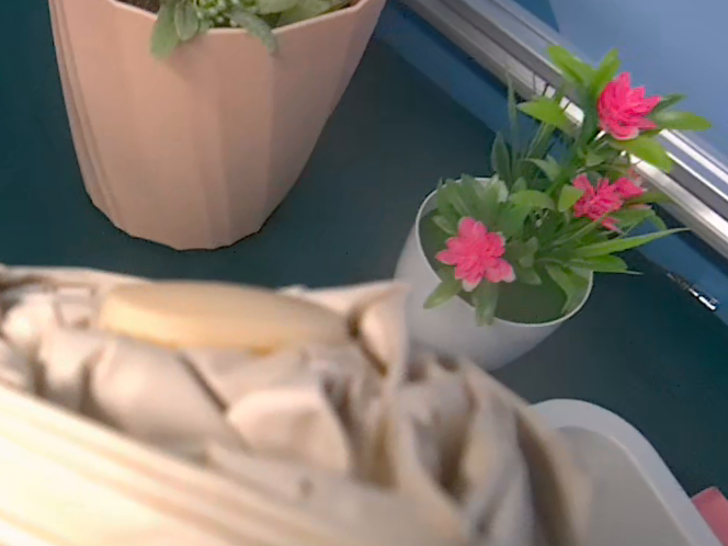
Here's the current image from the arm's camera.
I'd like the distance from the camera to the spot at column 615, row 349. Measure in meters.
Approx. 0.584 meters.
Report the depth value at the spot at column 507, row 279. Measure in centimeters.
Approx. 43.6 centimeters.
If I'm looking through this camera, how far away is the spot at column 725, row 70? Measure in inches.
Approx. 23.0 inches.
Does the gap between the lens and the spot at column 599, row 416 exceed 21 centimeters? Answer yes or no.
Yes.
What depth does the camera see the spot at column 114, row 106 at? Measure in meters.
Approx. 0.415 meters.
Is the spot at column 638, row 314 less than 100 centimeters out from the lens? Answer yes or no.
Yes.
